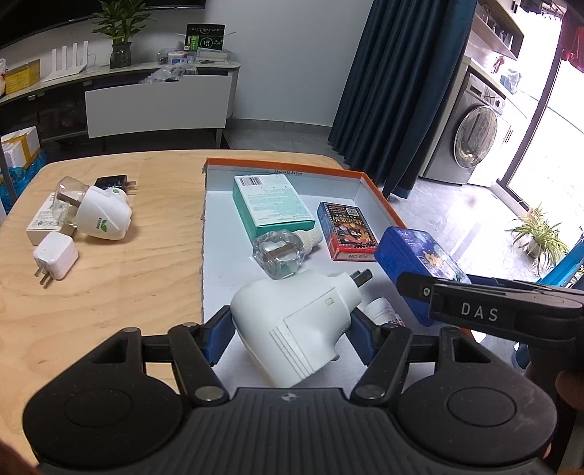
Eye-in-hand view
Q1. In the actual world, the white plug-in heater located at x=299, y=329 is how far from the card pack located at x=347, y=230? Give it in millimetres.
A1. 213

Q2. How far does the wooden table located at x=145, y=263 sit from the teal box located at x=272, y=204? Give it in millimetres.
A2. 148

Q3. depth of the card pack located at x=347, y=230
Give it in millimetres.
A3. 312

